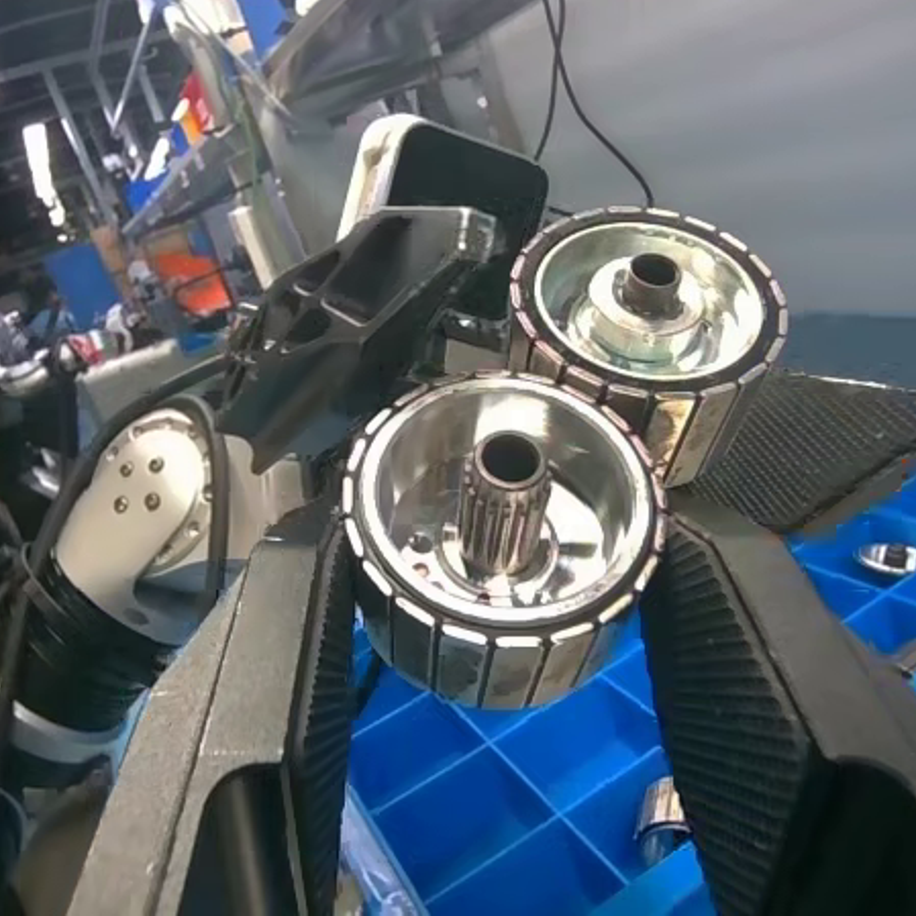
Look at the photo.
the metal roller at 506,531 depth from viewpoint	8.1 cm.
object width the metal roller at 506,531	3.2 cm.
